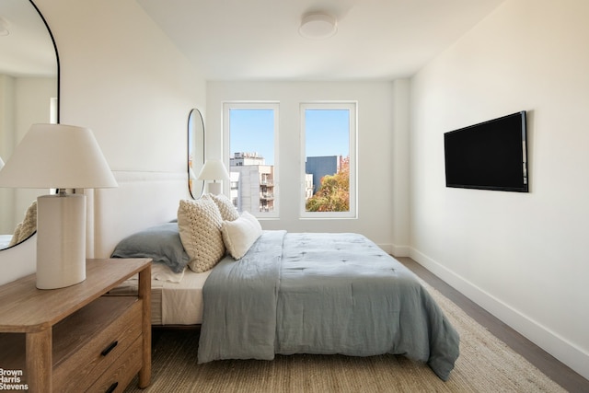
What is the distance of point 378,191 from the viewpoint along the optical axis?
13.6ft

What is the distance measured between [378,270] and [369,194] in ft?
8.08

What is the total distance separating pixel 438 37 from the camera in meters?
2.82

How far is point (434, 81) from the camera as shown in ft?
10.9

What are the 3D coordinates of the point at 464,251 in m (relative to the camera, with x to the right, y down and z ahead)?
(1.77, 0.58, 2.82)

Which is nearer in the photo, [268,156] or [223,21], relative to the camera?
[223,21]

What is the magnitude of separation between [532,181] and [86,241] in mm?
3061

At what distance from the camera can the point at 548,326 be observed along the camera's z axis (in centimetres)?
189

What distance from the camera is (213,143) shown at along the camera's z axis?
161 inches

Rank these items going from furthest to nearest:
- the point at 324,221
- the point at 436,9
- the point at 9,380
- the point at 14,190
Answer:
the point at 324,221 > the point at 436,9 > the point at 14,190 > the point at 9,380

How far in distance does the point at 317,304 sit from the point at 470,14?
280 cm

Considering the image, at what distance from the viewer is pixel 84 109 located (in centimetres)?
166

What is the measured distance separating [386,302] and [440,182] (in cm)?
218

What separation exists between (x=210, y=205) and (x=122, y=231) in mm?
634

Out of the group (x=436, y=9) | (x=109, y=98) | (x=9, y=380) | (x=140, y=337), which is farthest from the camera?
(x=436, y=9)

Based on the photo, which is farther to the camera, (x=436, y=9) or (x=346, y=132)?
(x=346, y=132)

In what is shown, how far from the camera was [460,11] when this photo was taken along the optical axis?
7.80 feet

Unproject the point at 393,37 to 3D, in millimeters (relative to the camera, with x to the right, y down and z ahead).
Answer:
(1027, -1652, 2812)

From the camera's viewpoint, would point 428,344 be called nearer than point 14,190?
No

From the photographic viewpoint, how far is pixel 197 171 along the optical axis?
360 cm

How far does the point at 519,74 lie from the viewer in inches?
83.4

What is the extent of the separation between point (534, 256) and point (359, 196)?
231 centimetres

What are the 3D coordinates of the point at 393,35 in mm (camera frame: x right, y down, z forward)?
(1013, -1649, 2775)
